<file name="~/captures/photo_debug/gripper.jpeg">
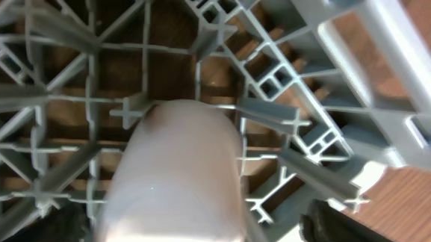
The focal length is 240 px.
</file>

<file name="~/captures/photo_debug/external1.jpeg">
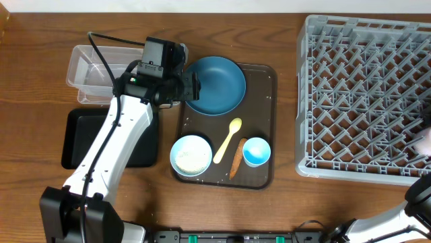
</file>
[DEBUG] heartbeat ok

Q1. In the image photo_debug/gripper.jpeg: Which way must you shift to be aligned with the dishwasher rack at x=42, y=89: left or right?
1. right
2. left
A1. 2

